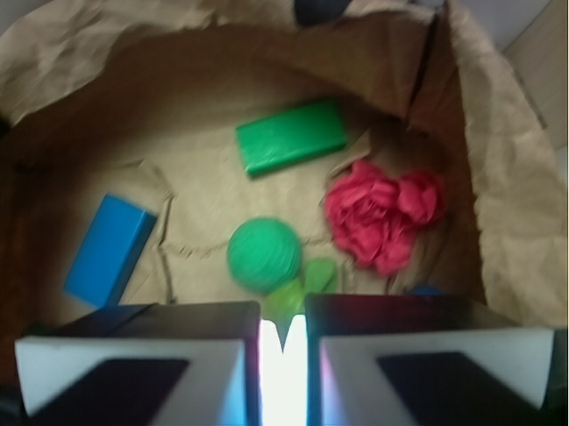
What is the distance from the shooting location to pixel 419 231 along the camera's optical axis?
16.2 centimetres

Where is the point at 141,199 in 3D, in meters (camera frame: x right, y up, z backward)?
(-0.082, 0.012, -0.186)

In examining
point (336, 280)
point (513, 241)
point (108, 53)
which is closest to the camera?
point (513, 241)

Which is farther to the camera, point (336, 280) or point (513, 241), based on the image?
point (336, 280)

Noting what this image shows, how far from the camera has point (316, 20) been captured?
83 millimetres

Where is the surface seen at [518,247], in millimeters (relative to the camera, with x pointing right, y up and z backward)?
(73, -9, -80)

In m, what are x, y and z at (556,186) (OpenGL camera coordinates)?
(0.081, 0.009, -0.075)

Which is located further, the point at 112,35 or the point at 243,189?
the point at 243,189

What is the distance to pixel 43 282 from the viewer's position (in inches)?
7.09

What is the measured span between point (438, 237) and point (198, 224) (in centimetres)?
14.0

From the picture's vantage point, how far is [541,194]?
0.08m

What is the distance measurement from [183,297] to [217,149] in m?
0.10

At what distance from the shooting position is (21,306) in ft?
0.57

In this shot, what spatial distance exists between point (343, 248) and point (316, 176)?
0.05m

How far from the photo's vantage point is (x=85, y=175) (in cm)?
18.9

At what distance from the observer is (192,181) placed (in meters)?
0.19

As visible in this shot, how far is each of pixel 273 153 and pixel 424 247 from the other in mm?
101

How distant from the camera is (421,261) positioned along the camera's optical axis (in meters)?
0.16

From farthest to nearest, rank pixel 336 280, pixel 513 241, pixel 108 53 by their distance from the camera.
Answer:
pixel 336 280 → pixel 108 53 → pixel 513 241

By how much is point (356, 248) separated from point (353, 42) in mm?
100

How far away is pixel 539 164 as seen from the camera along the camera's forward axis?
0.08m

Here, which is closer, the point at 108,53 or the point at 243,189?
the point at 108,53

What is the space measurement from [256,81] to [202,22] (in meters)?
0.06
